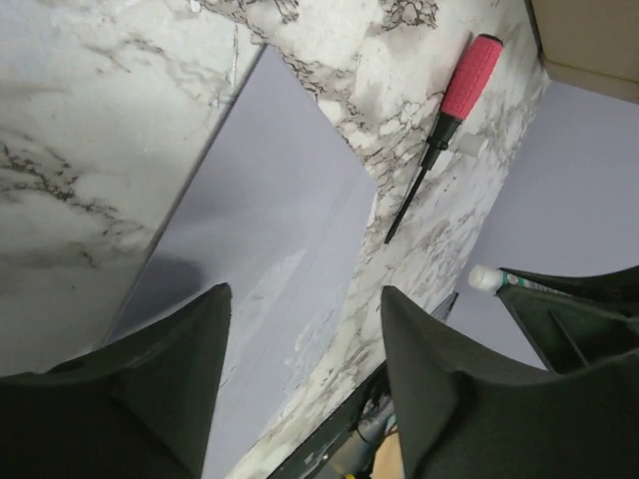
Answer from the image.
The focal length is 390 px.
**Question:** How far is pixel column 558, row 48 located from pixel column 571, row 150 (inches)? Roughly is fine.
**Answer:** 13 in.

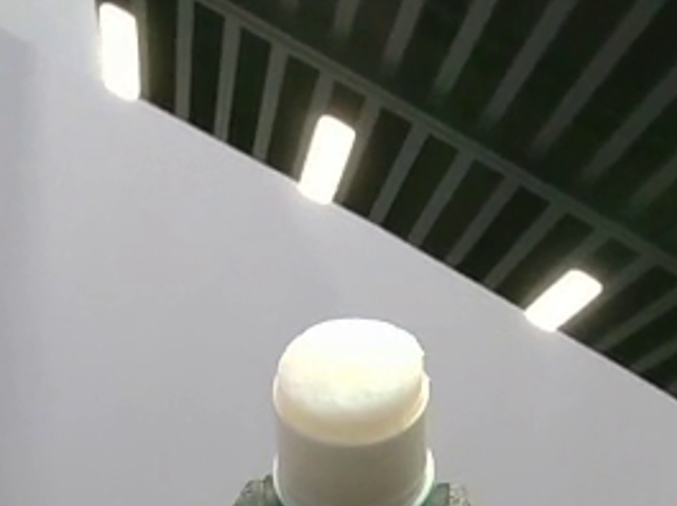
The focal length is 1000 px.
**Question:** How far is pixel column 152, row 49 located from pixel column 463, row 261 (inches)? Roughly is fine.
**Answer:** 48 in.

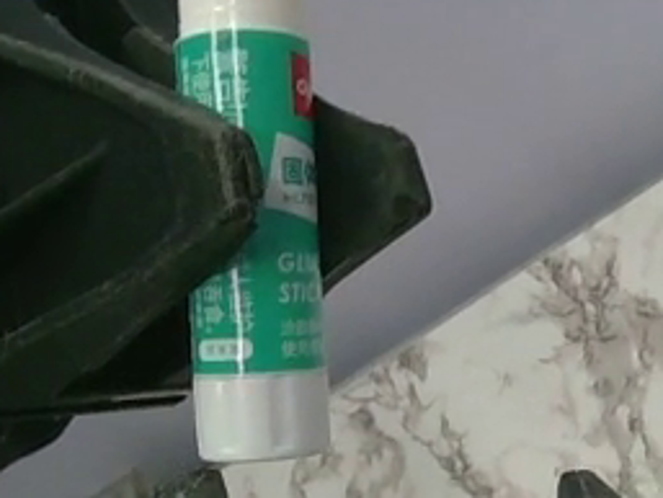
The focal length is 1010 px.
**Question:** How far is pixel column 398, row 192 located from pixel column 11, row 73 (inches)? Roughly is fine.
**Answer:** 3 in.

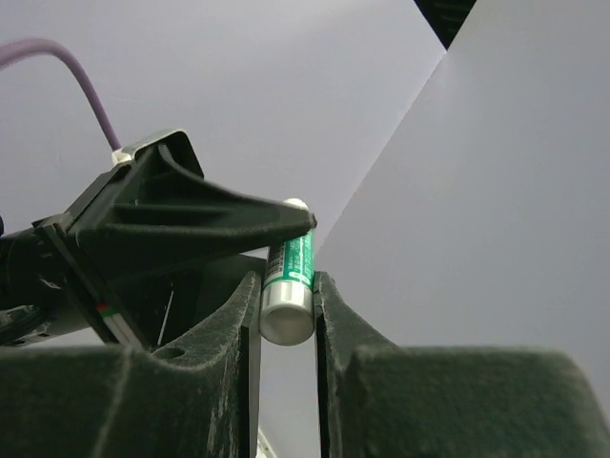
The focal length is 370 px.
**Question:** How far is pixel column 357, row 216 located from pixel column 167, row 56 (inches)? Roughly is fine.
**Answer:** 20 in.

